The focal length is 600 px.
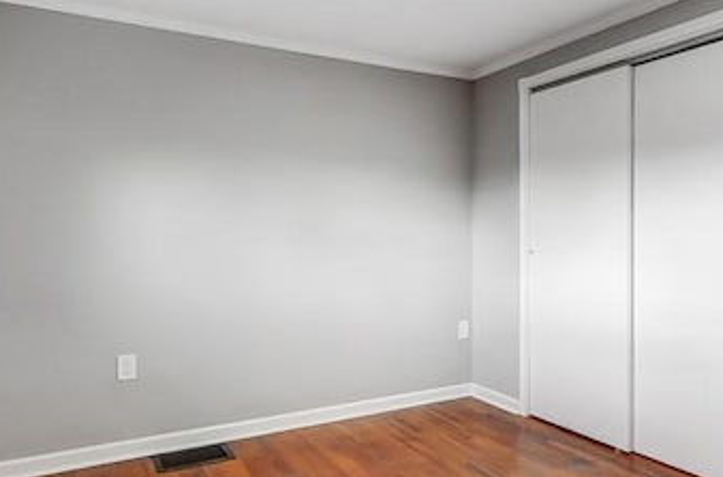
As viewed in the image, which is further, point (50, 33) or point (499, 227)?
point (499, 227)

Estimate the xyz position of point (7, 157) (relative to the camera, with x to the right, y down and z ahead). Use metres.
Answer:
(-1.59, -0.38, 3.07)

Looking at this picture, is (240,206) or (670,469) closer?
(670,469)

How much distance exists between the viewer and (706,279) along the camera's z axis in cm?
253

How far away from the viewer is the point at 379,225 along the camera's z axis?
12.7 ft

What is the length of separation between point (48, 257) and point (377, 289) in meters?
1.76

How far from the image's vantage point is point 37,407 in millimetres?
3136

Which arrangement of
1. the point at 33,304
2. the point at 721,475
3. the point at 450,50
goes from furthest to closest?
1. the point at 450,50
2. the point at 33,304
3. the point at 721,475

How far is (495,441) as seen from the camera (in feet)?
10.6

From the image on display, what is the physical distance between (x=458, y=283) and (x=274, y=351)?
1316 millimetres

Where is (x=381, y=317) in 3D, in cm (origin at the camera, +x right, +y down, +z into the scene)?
(16, 50, 389)

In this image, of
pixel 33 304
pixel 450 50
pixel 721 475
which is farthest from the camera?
pixel 450 50

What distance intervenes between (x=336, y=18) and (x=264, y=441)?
2.31 m

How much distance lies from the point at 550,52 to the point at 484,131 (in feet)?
2.50

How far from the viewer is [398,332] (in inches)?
155

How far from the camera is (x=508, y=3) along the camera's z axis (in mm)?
2876

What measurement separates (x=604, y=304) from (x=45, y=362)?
110 inches

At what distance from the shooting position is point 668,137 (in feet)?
8.91

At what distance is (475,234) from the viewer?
4133mm

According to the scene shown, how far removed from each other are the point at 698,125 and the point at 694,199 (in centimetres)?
35

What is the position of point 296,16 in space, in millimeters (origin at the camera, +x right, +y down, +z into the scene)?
(-311, -1153, 3181)

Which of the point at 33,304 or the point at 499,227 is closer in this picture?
the point at 33,304

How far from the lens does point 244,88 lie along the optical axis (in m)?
3.52
